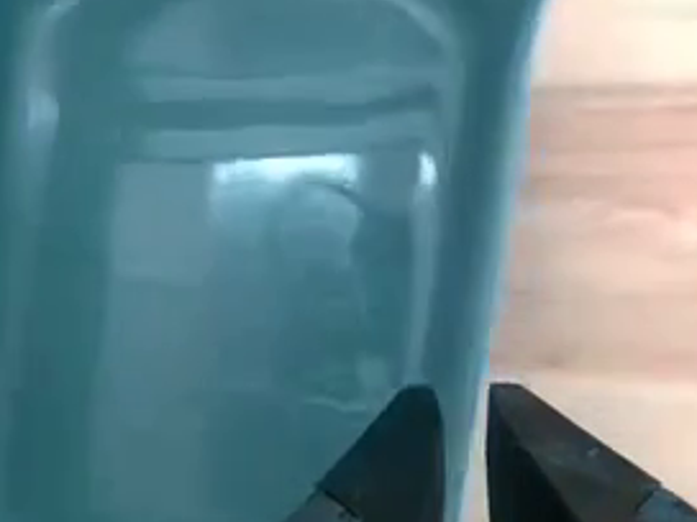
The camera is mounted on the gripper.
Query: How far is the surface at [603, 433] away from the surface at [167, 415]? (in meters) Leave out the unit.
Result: 0.109
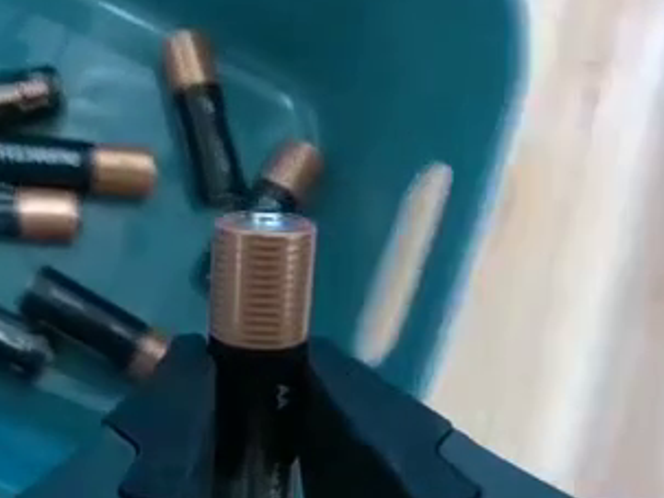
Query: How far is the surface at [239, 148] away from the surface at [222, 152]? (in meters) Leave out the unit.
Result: 0.011
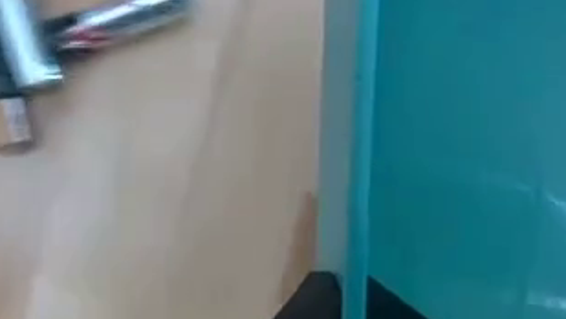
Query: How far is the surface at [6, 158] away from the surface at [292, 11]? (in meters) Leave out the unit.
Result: 0.117
